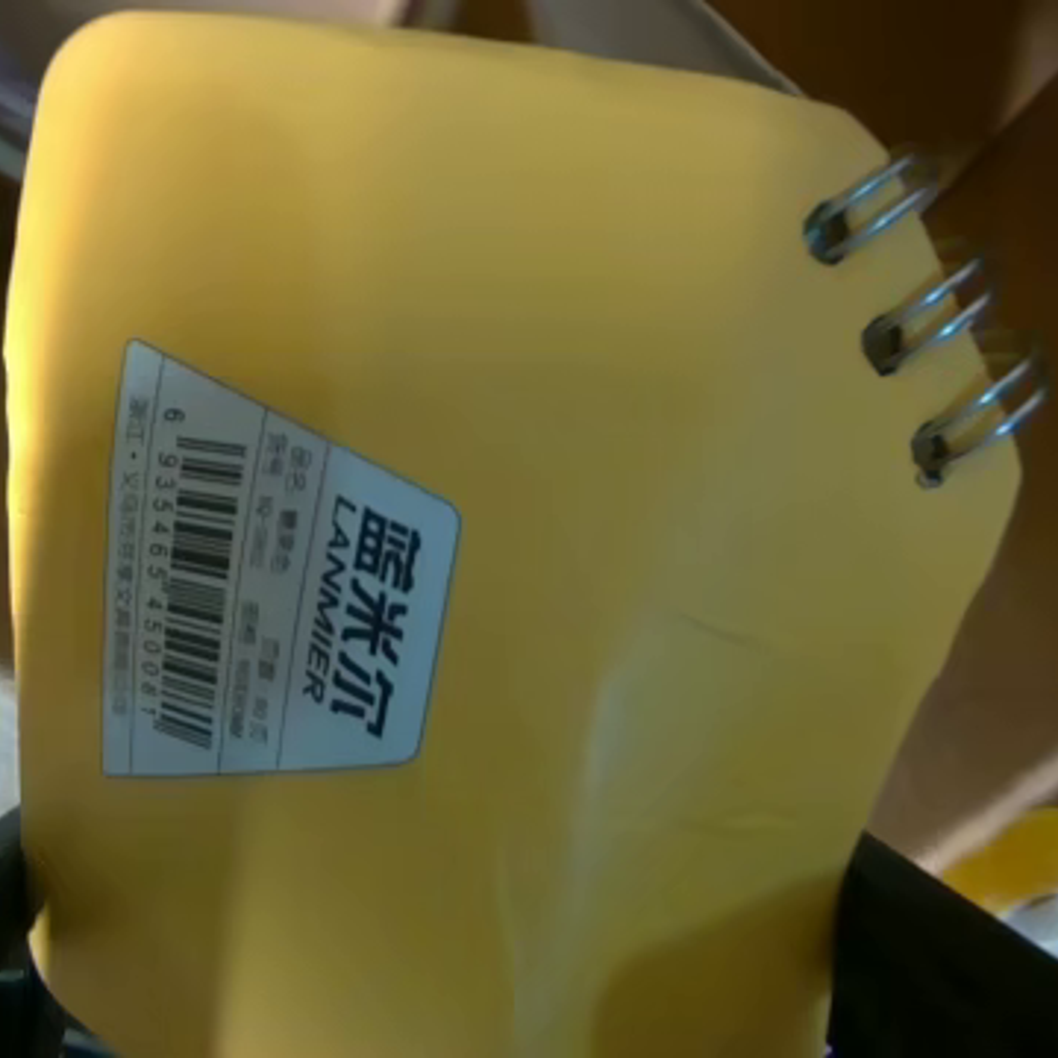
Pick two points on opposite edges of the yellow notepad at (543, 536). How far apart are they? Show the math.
Physical size ≈ 7.4 cm
Edges: (13, 536), (997, 536)
Size in pixels = 997 - 13 = 984 px
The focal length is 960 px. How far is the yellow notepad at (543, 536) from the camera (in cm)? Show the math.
Distance = focal length × physical size / size in pixels = 960 × 7.4 / 984 = 7.2 cm
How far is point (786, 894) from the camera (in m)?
0.079
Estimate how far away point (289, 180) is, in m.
0.066
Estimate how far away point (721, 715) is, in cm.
7.2
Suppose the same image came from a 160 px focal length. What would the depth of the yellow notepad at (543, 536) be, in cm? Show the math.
Distance = focal length × physical size / size in pixels = 160 × 7.4 / 984 = 1.2 cm
